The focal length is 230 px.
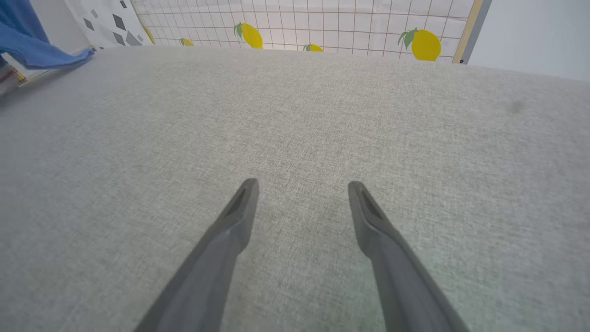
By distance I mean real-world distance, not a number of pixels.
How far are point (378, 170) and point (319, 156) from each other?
0.118ft

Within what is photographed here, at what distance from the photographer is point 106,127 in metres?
0.192

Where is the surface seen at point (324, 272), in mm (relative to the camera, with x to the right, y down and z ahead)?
(12, 47, 97)

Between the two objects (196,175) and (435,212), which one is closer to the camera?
(435,212)

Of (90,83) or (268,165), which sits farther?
(90,83)

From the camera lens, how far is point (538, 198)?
111 mm

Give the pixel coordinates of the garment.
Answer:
[32, 38]

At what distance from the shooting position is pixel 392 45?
683mm

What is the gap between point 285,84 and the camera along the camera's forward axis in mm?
219

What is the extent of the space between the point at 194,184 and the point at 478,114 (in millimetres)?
204

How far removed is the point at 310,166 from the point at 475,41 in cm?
91.4

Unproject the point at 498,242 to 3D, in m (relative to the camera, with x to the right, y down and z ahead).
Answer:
(0.090, 0.035, 0.099)

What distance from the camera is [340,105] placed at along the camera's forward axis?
183 mm

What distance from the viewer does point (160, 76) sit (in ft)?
0.855

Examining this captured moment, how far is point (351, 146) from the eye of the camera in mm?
149

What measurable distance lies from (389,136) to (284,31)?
77.2cm

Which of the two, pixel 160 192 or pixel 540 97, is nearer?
pixel 160 192

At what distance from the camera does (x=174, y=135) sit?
174 millimetres
